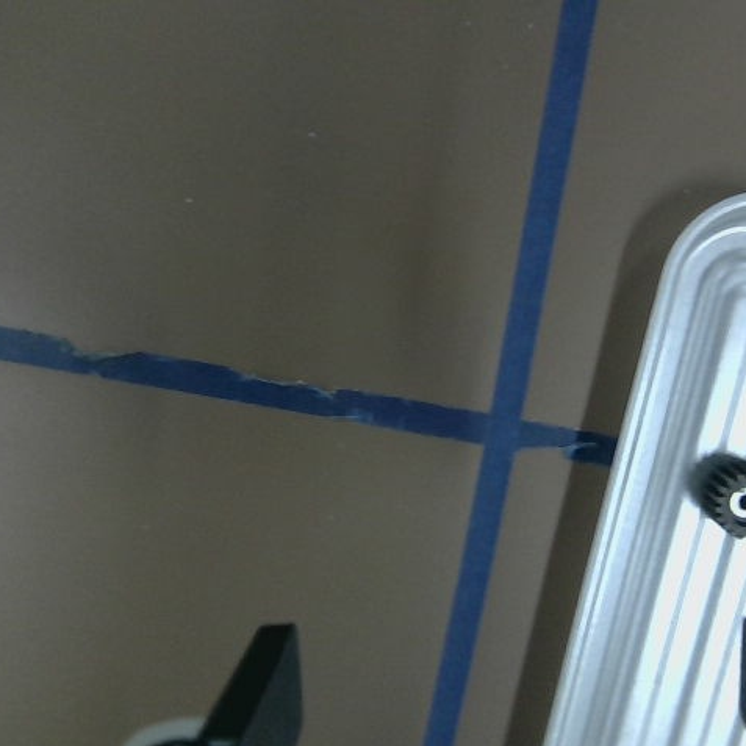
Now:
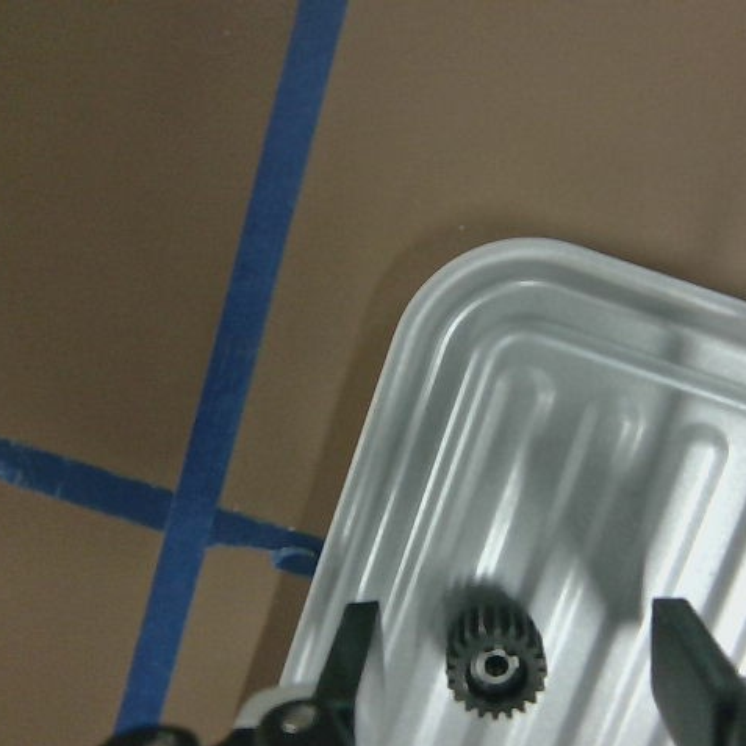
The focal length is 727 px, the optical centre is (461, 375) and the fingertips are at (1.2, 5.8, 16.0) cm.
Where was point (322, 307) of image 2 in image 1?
[590, 261]
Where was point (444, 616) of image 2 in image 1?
[699, 477]
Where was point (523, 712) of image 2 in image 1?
out of view
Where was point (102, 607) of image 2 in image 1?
[440, 507]
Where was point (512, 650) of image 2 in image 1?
out of view
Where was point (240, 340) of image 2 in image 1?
[529, 293]
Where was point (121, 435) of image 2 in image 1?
[445, 376]
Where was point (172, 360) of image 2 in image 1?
[480, 315]
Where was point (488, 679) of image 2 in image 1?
[744, 513]
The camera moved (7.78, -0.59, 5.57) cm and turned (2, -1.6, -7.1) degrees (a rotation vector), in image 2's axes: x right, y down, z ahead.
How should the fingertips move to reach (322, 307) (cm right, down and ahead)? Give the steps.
Same point in image 1: (590, 261)
Lens distortion: small
Corrected for the turn = (590, 261) rotated by (-2, 1.6, 7.1) degrees = (622, 304)
Parallax in x = 622 − 322 = 300 px
Pixels from centre = 622 − 461 = 161 px
Depth = (focal length × move right − pixels from centre × move ahead) ÷ parallax = (727 × 7.78 − 161 × 5.57) ÷ 300 = (5656.06 − 896.77) ÷ 300 = 4759.29 ÷ 300 = 15.9 cm
Right of the camera = (x − centre x) × depth ÷ focal length = (322 − 461) × 15.9 ÷ 727 = -3.0 cm
Down from the camera = (y − centre y) × depth ÷ focal length = (307 − 375) × 15.9 ÷ 727 = -1.5 cm
From the fingertips = (right, down, depth) − fingertips = (-3.0, -1.5, 15.9) − (1.2, 5.8, 16.0) = (-4.2, -7.3, -0.1) cm
Would closing now pinch that exact spot? no
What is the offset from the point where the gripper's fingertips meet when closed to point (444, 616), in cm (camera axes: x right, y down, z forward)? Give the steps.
Same point in image 1: (699, 477)
Lens distortion: small
Corrected for the turn = (699, 477) rotated by (-2, 1.6, 7.1) degrees = (707, 534)
Parallax in x = 707 − 444 = 263 px
Pixels from centre = 707 − 461 = 246 px
Depth = (focal length × move right − pixels from centre × move ahead) ÷ parallax = (727 × 7.78 − 246 × 5.57) ÷ 263 = (5656.06 − 1370.22) ÷ 263 = 4285.84 ÷ 263 = 16.3 cm
Right of the camera = (x − centre x) × depth ÷ focal length = (444 − 461) × 16.3 ÷ 727 = -0.4 cm
Down from the camera = (y − centre y) × depth ÷ focal length = (616 − 375) × 16.3 ÷ 727 = 5.4 cm
From the fingertips = (right, down, depth) − fingertips = (-0.4, 5.4, 16.3) − (1.2, 5.8, 16.0) = (-1.6, -0.4, 0.3) cm
Would closing now pinch that exact spot? yes
